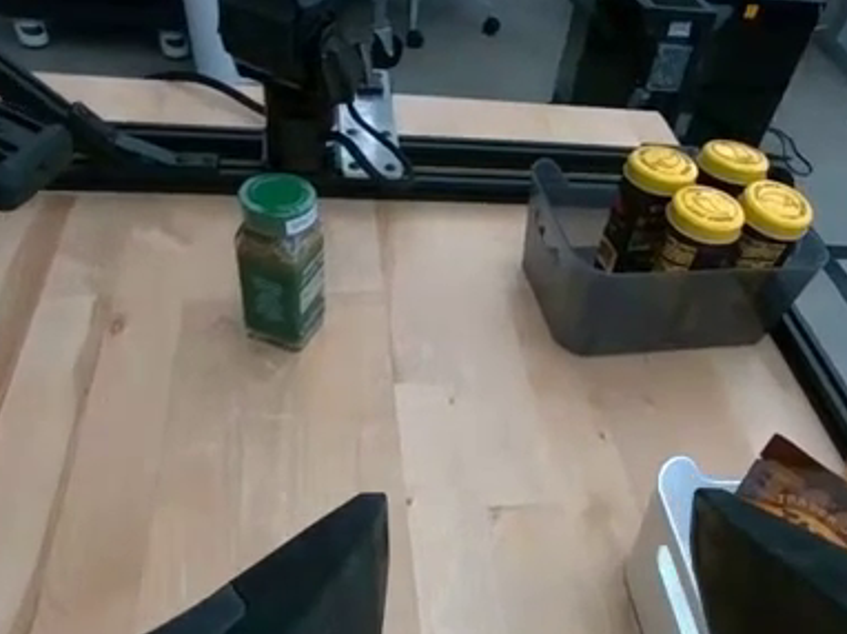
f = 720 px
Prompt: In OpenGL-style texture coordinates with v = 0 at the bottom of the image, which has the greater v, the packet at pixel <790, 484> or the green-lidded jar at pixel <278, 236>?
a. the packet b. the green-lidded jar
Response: b. the green-lidded jar

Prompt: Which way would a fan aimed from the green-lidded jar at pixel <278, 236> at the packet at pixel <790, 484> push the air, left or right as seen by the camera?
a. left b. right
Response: b. right

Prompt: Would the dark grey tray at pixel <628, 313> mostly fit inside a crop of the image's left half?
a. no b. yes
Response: a. no

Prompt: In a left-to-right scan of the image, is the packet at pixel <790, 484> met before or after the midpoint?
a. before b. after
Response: b. after

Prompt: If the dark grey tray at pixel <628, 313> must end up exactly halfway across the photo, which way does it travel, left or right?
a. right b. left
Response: b. left

